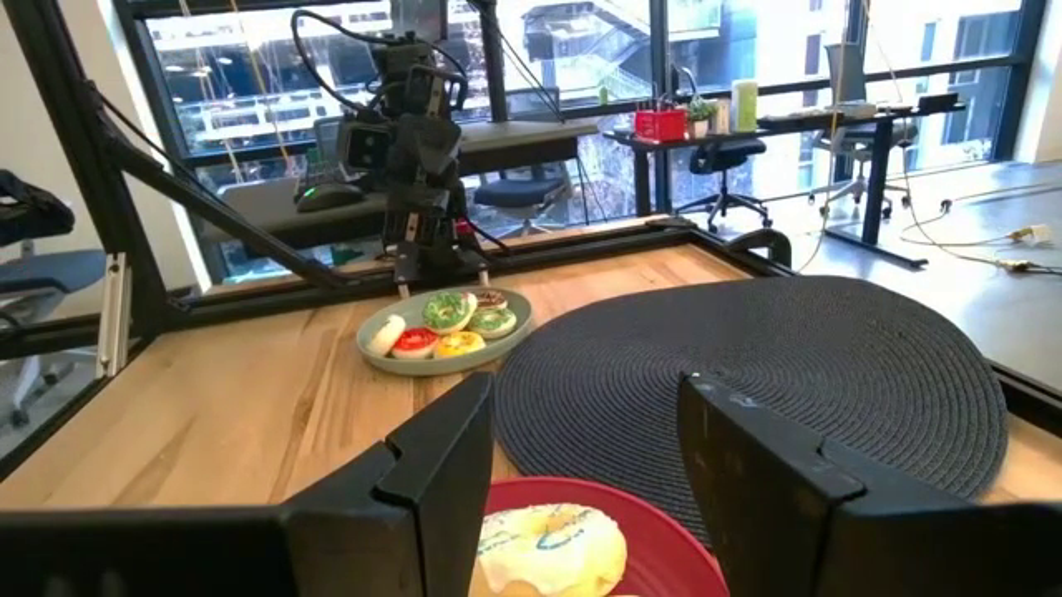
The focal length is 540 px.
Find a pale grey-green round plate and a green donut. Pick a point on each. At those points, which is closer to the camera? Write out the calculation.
Pale grey-green round plate: at (425, 367), depth ≈ 49.5 cm
Green donut: at (448, 305), depth ≈ 55.7 cm
Depths: 49.5 < 55.7
Closer: pale grey-green round plate
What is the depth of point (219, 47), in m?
3.240
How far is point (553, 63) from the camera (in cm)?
345.2
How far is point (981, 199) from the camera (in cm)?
372.9
